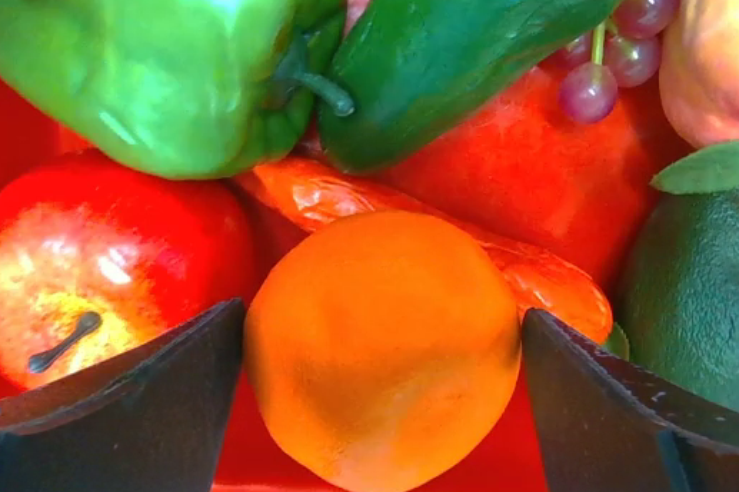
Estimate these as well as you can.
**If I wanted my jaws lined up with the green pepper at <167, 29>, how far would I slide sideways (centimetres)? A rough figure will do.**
left: 4

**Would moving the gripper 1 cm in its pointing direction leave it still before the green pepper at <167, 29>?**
Yes.

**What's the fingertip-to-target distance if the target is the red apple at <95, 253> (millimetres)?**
74

